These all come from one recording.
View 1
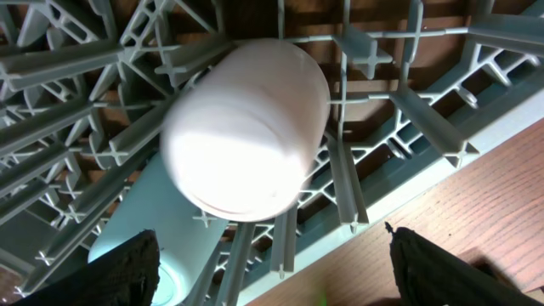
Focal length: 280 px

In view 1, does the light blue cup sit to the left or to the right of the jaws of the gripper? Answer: Left
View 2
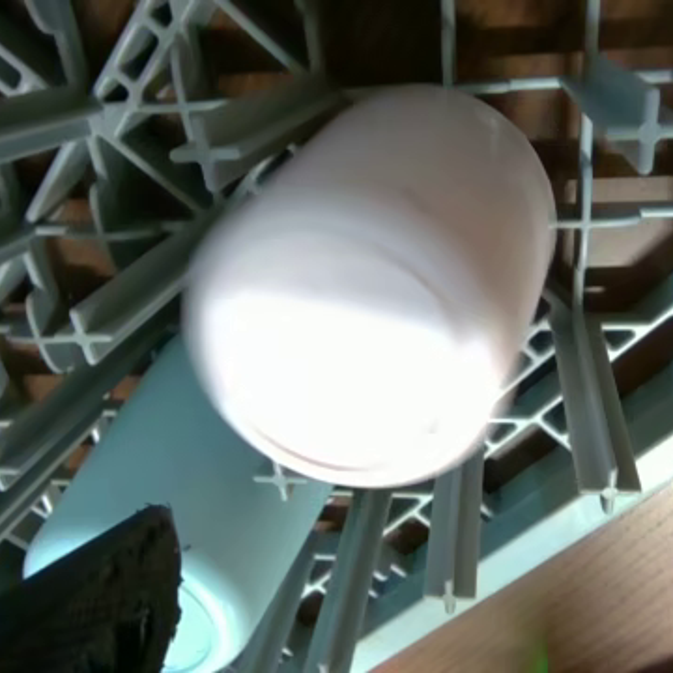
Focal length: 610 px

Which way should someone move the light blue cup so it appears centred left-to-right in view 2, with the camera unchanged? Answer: Right
